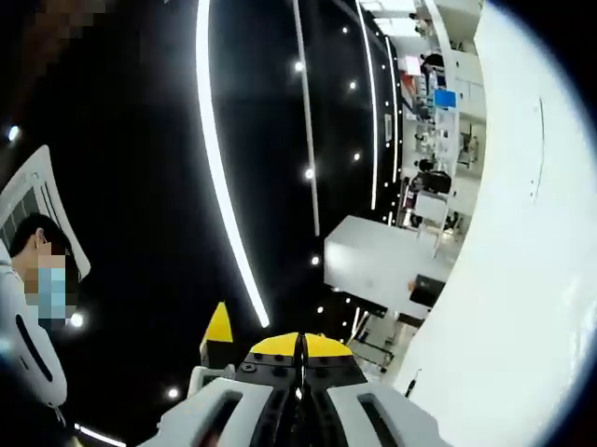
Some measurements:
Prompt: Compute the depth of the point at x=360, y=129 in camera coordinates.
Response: The point at x=360, y=129 has a depth from the camera of 3.89 m.

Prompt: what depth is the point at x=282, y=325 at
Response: The picture puts the point at x=282, y=325 at a depth of 3.42 m.

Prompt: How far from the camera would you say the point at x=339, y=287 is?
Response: From the lens, the point at x=339, y=287 is about 3.52 m away.

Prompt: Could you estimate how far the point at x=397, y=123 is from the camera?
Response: The point at x=397, y=123 appears at a camera distance of 5.05 m.

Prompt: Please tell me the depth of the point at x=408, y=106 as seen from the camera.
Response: The point at x=408, y=106 appears at a camera distance of 4.61 m.

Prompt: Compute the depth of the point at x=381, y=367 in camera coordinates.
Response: The point at x=381, y=367 lies at roughly 4.51 m from the camera.

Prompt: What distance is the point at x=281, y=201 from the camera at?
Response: The camera sees the point at x=281, y=201 at a depth of 2.74 m.

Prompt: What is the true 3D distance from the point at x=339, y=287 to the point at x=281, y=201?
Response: Going straight from the point at x=339, y=287 to the point at x=281, y=201 covers 1.90 m.

